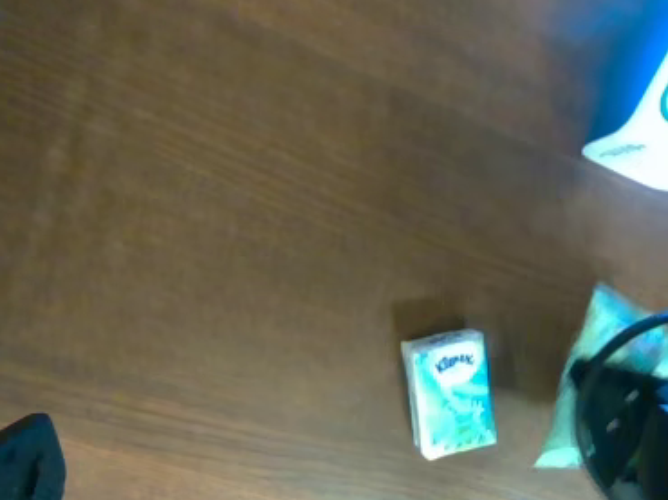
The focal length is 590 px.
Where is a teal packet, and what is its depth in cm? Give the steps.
Location: (445, 358)
Edges: (441, 335), (457, 451)
Size in the image = sqrt((457 - 441)**2 + (451 - 335)**2) = 117 px
Actual size ~ 7.8 cm
Depth = focal length * actual size / size in the image = 590 * 7.8 / 117 = 39.3 cm
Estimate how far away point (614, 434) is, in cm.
31.8
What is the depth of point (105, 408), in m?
0.36
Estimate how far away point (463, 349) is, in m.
0.38
